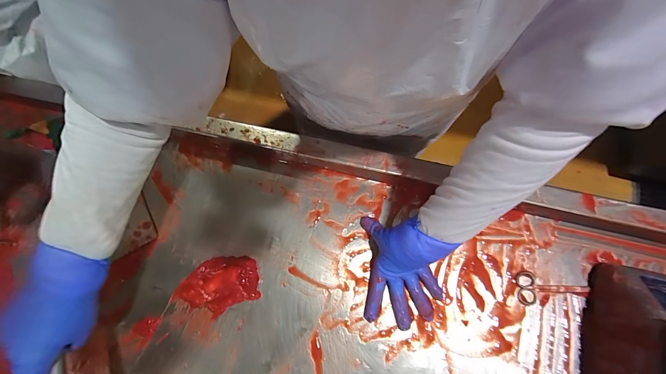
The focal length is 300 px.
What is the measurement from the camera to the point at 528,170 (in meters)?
0.282

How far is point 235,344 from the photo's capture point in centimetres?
47.8

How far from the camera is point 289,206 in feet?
1.762

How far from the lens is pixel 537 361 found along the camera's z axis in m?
0.455

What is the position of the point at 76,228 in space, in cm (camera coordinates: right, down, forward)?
(-27.7, 4.5, 32.6)

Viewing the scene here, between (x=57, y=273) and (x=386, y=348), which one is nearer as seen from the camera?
(x=57, y=273)

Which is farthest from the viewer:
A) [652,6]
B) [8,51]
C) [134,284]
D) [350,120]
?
[8,51]

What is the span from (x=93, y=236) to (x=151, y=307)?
221mm

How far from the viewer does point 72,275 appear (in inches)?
13.28

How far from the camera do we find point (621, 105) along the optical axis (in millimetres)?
207

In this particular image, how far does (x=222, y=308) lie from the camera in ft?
1.586

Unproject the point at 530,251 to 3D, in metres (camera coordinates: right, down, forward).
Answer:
(0.324, 0.107, 0.496)

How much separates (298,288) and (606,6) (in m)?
0.471

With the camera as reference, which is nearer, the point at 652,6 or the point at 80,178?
the point at 652,6

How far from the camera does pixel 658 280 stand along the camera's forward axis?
1.425ft

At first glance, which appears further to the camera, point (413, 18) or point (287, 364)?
point (287, 364)

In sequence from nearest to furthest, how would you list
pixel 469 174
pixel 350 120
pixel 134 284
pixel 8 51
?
pixel 469 174
pixel 350 120
pixel 134 284
pixel 8 51

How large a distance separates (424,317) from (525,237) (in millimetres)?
217

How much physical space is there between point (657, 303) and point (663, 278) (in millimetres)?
72

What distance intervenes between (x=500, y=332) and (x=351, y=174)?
0.344 metres

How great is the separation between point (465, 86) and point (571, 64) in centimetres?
7.9

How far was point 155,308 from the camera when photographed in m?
0.499

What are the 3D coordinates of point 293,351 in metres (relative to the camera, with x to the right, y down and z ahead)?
(-0.061, 0.255, 0.470)
